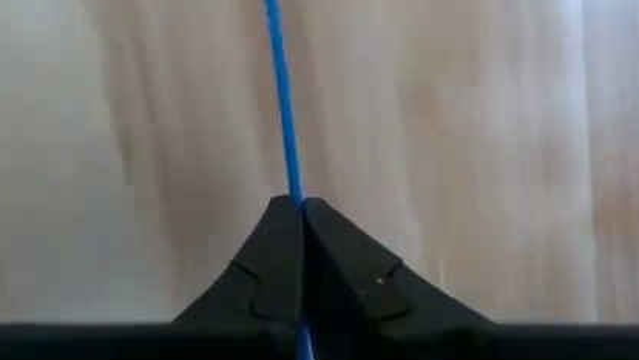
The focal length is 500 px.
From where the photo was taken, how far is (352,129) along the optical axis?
5.24 inches

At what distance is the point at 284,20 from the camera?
11.8 cm

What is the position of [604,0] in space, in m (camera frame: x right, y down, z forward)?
(0.100, -0.063, 0.180)

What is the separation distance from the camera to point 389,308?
0.06 meters

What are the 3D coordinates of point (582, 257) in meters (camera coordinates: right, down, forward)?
(0.096, 0.028, 0.197)

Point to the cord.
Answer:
(280, 65)

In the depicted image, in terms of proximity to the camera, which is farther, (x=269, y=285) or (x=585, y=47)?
(x=585, y=47)

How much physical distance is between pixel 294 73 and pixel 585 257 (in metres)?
0.14

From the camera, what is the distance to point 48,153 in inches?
3.80

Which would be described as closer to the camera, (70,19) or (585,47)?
(70,19)

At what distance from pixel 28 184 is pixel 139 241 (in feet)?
0.09

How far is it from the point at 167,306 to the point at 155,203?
0.03 metres

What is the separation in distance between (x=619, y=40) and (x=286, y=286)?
0.18m

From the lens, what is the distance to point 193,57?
0.11 metres

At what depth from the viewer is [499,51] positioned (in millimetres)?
157

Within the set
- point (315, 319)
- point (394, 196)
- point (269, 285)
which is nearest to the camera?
point (269, 285)

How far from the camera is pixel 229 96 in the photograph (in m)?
0.12

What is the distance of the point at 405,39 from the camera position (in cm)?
13.8
